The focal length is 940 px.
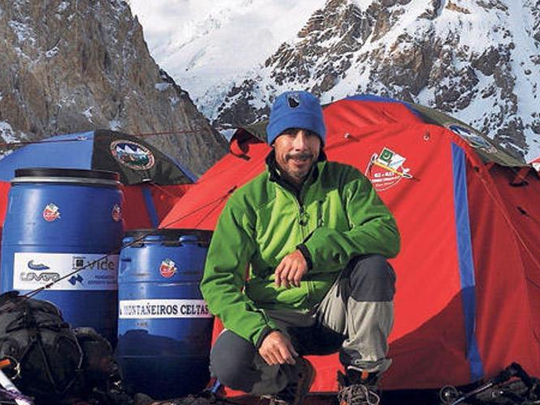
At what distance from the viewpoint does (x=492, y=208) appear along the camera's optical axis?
14.7 ft

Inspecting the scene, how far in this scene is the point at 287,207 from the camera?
3.24m

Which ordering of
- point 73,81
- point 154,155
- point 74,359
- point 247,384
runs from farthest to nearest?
point 73,81, point 154,155, point 74,359, point 247,384

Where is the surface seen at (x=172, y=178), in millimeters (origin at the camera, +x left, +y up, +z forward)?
(805, 195, 7751)

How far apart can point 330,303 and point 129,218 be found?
4.26m

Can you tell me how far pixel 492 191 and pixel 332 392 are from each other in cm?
130

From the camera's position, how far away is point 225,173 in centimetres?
556

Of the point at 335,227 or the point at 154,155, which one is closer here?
the point at 335,227

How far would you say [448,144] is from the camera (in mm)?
4564

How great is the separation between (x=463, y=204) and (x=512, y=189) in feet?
2.01

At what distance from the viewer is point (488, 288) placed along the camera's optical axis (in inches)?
168

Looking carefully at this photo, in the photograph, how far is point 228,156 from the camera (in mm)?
5999

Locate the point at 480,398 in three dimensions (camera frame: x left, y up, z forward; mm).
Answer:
(-916, -851, 4043)

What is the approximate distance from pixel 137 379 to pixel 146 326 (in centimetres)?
26

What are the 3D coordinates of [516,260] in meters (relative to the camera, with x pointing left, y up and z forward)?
(-1.16, -0.27, 4.38)

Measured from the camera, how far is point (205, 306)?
4366 millimetres

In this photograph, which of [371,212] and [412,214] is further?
[412,214]

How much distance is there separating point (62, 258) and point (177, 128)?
37507mm

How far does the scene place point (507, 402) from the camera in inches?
155

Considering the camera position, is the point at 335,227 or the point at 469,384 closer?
the point at 335,227

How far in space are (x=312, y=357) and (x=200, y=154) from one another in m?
41.4

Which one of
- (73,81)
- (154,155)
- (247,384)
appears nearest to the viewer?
(247,384)

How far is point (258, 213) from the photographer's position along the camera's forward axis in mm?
3238
